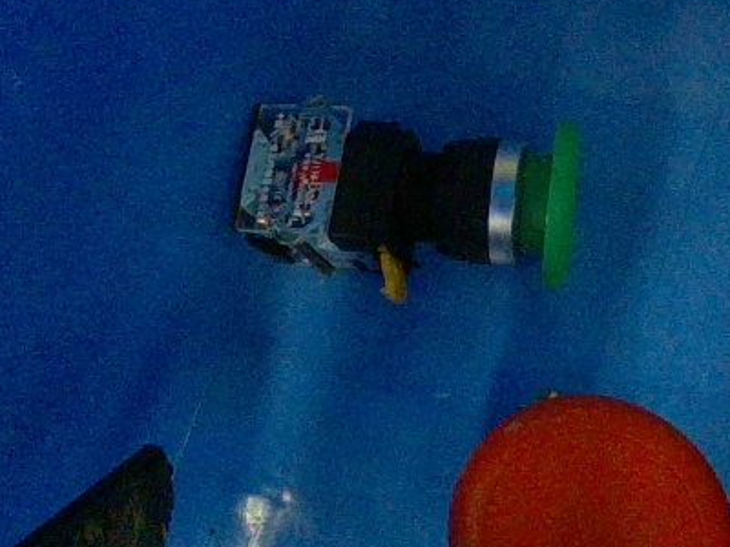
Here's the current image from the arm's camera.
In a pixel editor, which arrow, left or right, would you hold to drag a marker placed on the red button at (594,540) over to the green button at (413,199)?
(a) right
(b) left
b
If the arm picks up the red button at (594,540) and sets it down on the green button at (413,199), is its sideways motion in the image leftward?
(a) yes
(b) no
a
